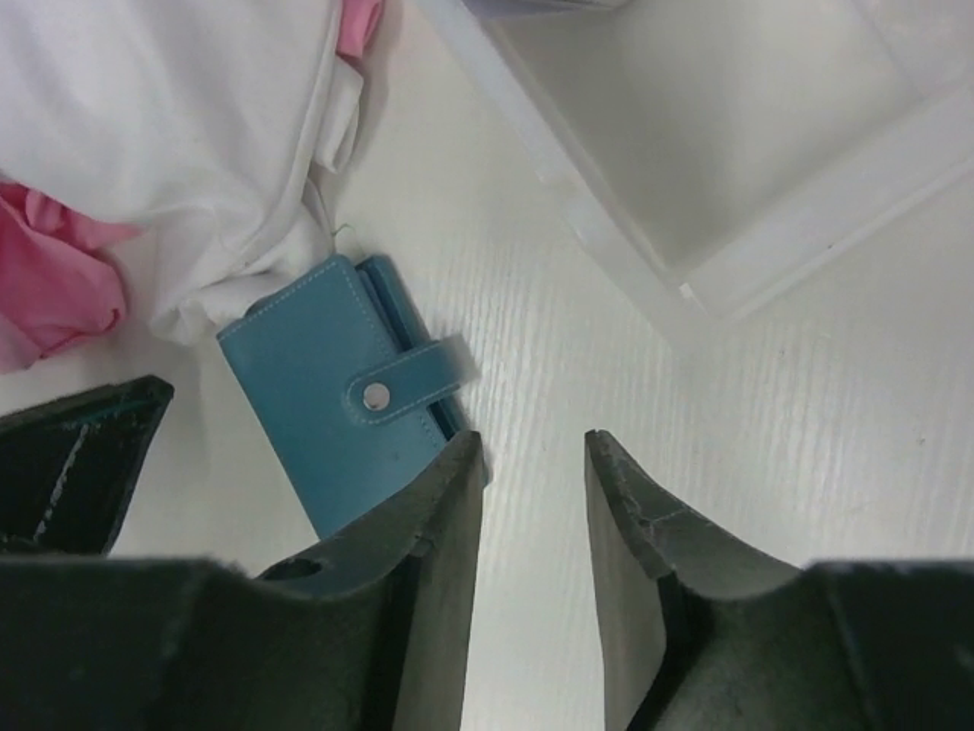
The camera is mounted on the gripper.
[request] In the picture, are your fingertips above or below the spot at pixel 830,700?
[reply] above
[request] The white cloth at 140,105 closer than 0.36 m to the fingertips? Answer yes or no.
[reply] yes
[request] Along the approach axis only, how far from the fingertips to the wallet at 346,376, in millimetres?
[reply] 79 mm
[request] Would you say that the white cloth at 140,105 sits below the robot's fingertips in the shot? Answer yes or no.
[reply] no
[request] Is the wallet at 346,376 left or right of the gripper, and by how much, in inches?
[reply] 2.9 in to the left
